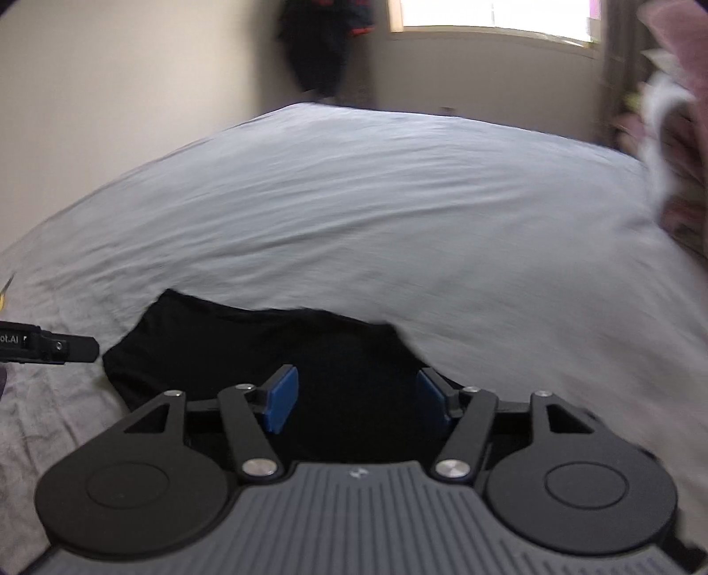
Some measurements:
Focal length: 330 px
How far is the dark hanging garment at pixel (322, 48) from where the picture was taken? 1659 millimeters
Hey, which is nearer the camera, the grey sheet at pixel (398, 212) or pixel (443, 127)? the grey sheet at pixel (398, 212)
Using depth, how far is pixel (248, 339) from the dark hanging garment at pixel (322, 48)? 2115 millimeters
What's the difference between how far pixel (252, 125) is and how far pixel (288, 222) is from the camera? 731 millimeters
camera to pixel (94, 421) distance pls 206 millimeters
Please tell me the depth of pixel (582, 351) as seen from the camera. 228 millimeters
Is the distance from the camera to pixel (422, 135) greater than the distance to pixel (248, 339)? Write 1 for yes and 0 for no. 1
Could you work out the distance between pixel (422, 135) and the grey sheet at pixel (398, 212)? 497 millimeters
